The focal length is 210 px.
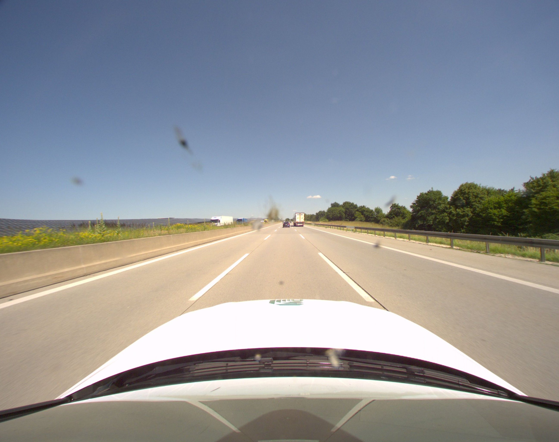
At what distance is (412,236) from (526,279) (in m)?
12.8

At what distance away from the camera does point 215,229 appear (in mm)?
19051

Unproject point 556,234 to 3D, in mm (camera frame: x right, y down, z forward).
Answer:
(29551, 1570, 22590)

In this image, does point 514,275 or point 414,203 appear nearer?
point 514,275

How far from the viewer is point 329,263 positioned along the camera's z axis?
7549mm

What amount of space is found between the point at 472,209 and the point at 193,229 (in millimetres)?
53380

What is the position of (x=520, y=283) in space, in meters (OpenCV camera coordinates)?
(5.53, 1.46, 4.87)

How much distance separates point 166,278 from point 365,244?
36.8 feet

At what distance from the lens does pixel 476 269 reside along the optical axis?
20.5 feet

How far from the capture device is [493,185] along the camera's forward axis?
150ft

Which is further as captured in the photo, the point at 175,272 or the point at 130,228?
the point at 130,228

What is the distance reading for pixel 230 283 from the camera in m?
5.37

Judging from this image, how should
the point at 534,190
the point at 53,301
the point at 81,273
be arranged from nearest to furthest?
the point at 53,301 < the point at 81,273 < the point at 534,190

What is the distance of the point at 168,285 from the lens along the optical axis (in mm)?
5295

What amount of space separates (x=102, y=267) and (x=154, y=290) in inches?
145

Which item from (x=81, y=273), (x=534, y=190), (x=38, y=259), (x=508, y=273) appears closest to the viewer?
(x=38, y=259)

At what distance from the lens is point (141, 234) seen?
9.82m

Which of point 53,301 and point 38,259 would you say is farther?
point 38,259

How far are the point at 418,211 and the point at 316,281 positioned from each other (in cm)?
6348

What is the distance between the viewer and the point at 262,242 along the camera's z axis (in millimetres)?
15554

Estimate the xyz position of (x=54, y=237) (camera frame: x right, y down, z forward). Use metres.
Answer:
(-7.27, 0.55, 6.63)

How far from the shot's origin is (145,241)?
926cm

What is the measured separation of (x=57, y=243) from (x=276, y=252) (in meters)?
7.70
